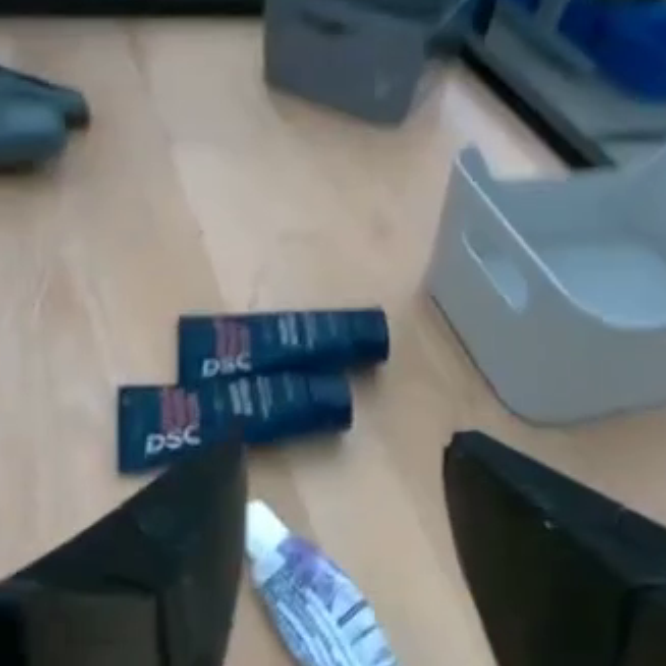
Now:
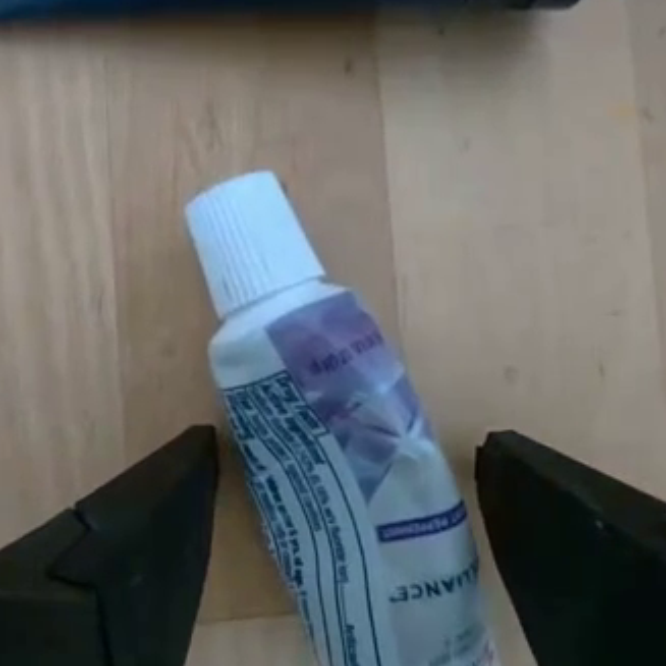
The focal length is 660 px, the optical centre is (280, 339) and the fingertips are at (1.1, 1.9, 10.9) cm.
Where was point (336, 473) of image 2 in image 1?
[315, 605]
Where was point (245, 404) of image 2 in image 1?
[273, 584]
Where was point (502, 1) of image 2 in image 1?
[327, 435]
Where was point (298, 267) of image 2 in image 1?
[282, 530]
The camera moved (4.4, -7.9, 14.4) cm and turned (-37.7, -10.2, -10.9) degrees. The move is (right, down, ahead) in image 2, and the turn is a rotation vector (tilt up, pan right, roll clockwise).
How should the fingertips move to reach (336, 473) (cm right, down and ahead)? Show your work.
Match in image 1: (315, 605)
Lens distortion: small
Corrected for the turn = (315, 605) rotated by (37.7, 10.2, 10.9) degrees = (427, 169)
Disparity in y = 169 − 473 = -304 px
Pixels from centre = 169 − 339 = -170 px
Depth = (focal length × move down − pixels from centre × move ahead) / disparity = (660 × (-7.9) − (-170) × 14.4) / (-304) = (-5214 − (-2448)) / (-304) = -2766 / (-304) = 9.1 cm
Right of the camera = (x − centre x) × depth / focal length = (336 − 280) × 9.1 / 660 = 0.8 cm
Down from the camera = (y − centre y) × depth / focal length = (473 − 339) × 9.1 / 660 = 1.8 cm
From the fingertips = (right, down, depth) − fingertips = (0.8, 1.8, 9.1) − (1.1, 1.9, 10.9) = (-0.3, -0.1, -1.8) cm
If I closed now, would that point be between the fingertips? yes
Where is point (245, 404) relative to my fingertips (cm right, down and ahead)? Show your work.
Match in image 1: (273, 584)
Lens distortion: small
Corrected for the turn = (273, 584) rotated by (37.7, 10.2, 10.9) degrees = (391, 141)
Disparity in y = 141 − 404 = -263 px
Pixels from centre = 141 − 339 = -198 px
Depth = (focal length × move down − pixels from centre × move ahead) / disparity = (660 × (-7.9) − (-198) × 14.4) / (-263) = (-5214 − (-2851.2)) / (-263) = -2362.8 / (-263) = 9.0 cm
Right of the camera = (x − centre x) × depth / focal length = (245 − 280) × 9.0 / 660 = -0.5 cm
Down from the camera = (y − centre y) × depth / focal length = (404 − 339) × 9.0 / 660 = 0.9 cm
From the fingertips = (right, down, depth) − fingertips = (-0.5, 0.9, 9.0) − (1.1, 1.9, 10.9) = (-1.6, -1.0, -1.9) cm
If I closed now, would that point be between the fingertips? maybe
